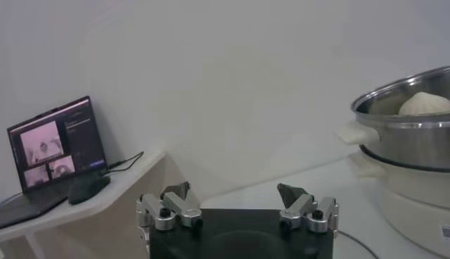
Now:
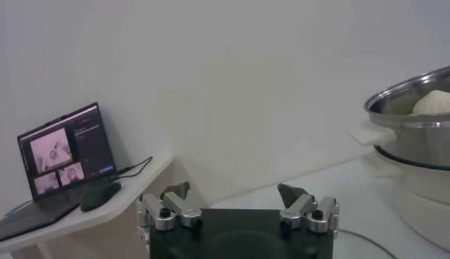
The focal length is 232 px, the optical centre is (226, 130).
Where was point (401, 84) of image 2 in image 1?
[387, 85]
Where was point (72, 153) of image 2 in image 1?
[62, 146]
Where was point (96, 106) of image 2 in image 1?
[88, 100]
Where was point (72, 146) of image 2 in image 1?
[62, 140]
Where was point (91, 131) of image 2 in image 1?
[82, 125]
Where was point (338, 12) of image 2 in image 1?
[331, 12]
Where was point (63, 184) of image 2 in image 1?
[53, 177]
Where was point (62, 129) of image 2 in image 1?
[53, 122]
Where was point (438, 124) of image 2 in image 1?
[420, 124]
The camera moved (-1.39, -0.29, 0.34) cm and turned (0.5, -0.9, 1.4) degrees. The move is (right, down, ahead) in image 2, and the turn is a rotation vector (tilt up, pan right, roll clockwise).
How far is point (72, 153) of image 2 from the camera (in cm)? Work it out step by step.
In image 1: (62, 146)
Lens distortion: small
Without the rotation = (62, 146) rotated by (-0.5, 0.9, -1.4) degrees = (68, 152)
Disparity in x = 68 - 72 = -4 px, too small to triangulate
Depth ≈ 77.2 cm
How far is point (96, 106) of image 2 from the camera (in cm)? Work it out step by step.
In image 1: (88, 100)
Lens distortion: small
Without the rotation = (88, 100) rotated by (-0.5, 0.9, -1.4) degrees = (92, 106)
Disparity in x = 92 - 96 = -4 px, too small to triangulate
Depth ≈ 74.2 cm
